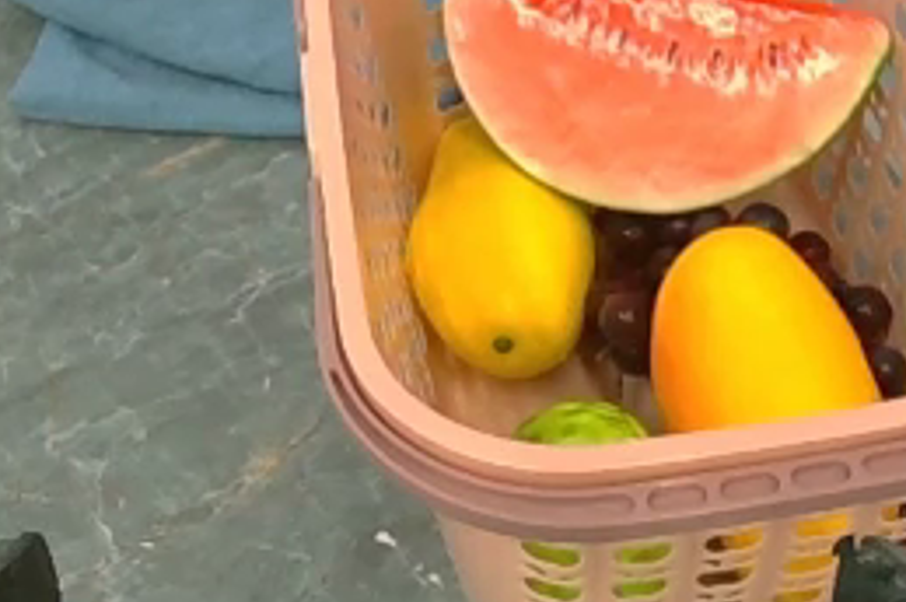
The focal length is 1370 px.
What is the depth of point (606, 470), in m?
0.280
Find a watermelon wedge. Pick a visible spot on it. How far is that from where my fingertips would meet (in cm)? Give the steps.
Where the fingertips would meet: at (437, 554), depth ≈ 14.9 cm
Watermelon wedge: at (638, 89), depth ≈ 45.7 cm
Forward = object depth - fingertip depth = 45.7 - 14.9 = 30.8 cm
Right of the fingertips ≈ 6.4 cm
Down from the fingertips ≈ -12.1 cm
Total distance = sqrt(forward^2 + right^2 + down^2) = sqrt(30.8^2 + 6.4^2 + (-12.1)^2) = 33.7 cm
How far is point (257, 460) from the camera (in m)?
0.504
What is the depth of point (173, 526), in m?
0.491
